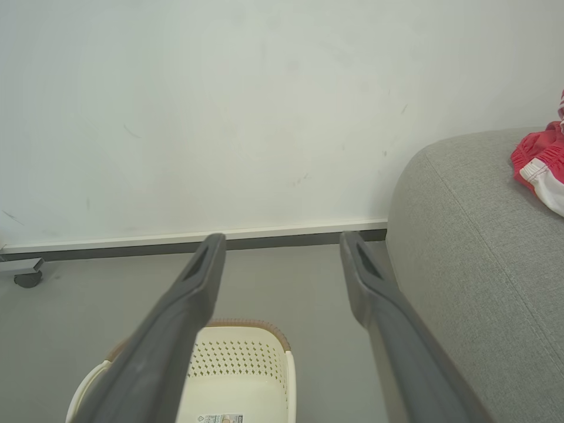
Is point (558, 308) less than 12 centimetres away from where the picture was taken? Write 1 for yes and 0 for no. 0
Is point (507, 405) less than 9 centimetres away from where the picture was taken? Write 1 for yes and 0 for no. 0
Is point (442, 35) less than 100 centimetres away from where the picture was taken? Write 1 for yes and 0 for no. 1
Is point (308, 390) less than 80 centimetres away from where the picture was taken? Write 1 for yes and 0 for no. 1
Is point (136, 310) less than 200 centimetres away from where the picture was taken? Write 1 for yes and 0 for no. 1
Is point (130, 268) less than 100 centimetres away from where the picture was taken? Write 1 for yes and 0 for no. 1
